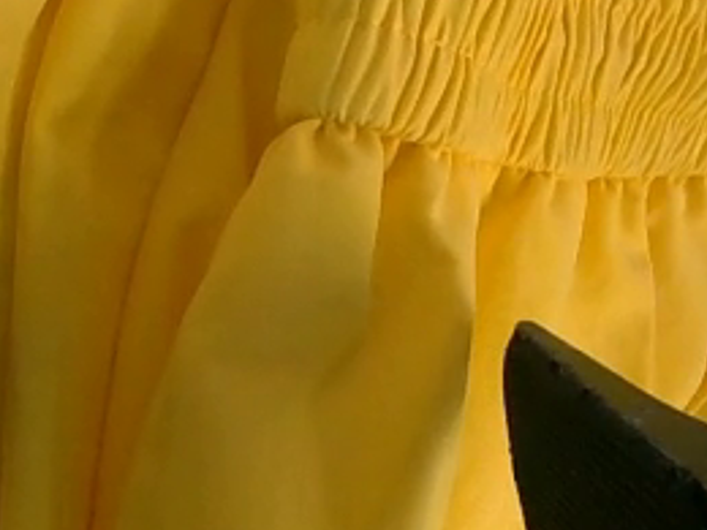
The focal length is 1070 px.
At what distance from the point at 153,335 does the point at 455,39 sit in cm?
6.2

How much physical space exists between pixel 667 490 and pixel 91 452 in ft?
0.278

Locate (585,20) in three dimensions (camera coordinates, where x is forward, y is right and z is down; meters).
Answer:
(0.194, 0.041, -0.044)

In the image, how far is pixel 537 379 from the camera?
13.8 cm

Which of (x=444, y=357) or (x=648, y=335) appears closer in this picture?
(x=444, y=357)

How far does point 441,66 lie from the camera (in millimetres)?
157

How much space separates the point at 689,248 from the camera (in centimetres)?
24.1

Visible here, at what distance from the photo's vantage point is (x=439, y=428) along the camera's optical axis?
15.6 centimetres

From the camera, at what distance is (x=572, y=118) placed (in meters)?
0.196

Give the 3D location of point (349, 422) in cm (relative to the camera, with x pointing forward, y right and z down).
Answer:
(15.2, -0.1, 2.2)

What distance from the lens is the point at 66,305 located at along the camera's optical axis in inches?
5.79

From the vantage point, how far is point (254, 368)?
0.475 feet

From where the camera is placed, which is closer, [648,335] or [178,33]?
[178,33]

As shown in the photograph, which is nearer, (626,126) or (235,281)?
(235,281)

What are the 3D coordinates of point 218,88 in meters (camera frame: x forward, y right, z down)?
(0.160, -0.021, -0.027)

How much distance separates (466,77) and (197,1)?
0.042 meters

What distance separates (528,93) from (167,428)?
0.086m

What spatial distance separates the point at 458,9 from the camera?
0.518ft

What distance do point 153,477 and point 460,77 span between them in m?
0.073

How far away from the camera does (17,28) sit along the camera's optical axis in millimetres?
138
